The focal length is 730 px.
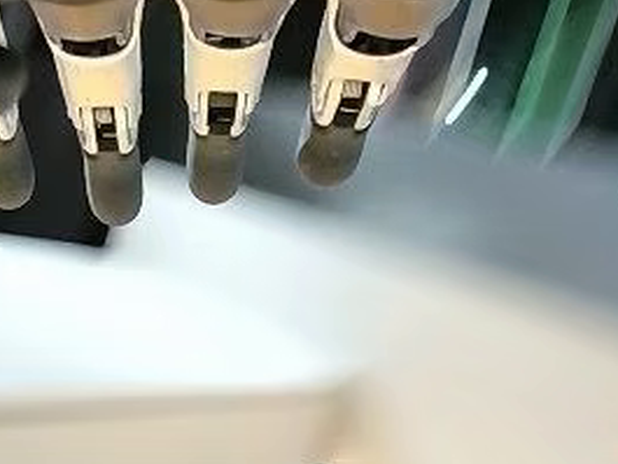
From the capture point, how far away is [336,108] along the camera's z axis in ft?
0.672

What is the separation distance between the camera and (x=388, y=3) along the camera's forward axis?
11.6 cm

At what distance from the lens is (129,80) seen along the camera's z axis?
0.188 meters

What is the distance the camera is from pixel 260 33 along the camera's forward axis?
6.60 inches

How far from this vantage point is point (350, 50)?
0.531 feet
